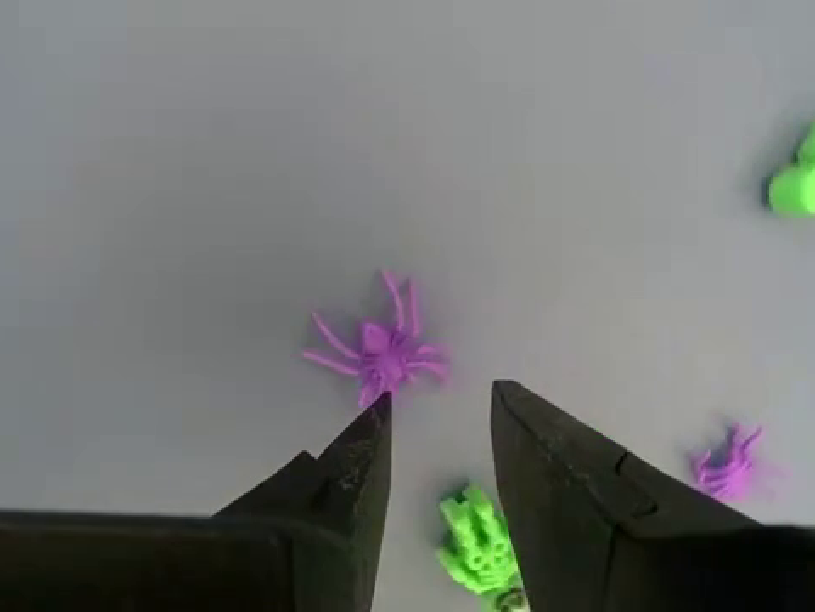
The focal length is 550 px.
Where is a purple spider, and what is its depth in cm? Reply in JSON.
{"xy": [724, 476], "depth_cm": 16.2}
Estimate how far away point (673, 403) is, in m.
0.16
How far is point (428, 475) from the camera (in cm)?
13.6
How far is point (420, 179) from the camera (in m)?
0.12
